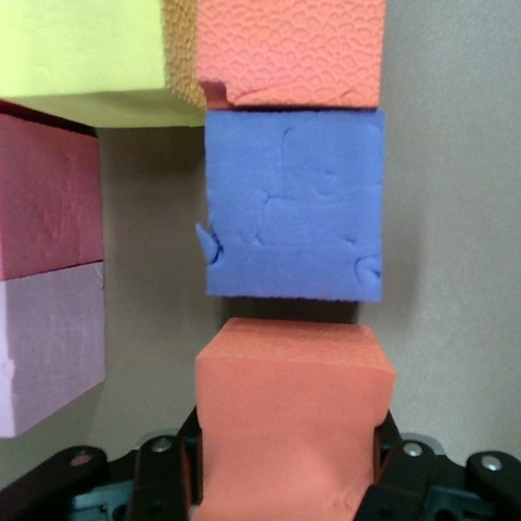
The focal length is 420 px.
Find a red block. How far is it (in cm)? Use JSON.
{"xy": [36, 190], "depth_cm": 16.2}
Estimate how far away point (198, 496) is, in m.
0.127
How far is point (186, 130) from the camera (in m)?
0.194
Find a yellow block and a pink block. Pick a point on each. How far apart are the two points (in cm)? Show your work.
Yellow block: at (80, 55), depth ≈ 13.6 cm
Pink block: at (30, 352), depth ≈ 16.4 cm
Offset across the image ≈ 10.9 cm
Depth offset = 16.4 - 13.6 = 2.8 cm
Straight-line distance = √(offset across the image² + depth offset²) = √(10.9² + 2.8²) = 11.3 cm
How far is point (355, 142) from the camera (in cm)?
13.2
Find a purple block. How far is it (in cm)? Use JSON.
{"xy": [294, 207], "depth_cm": 13.7}
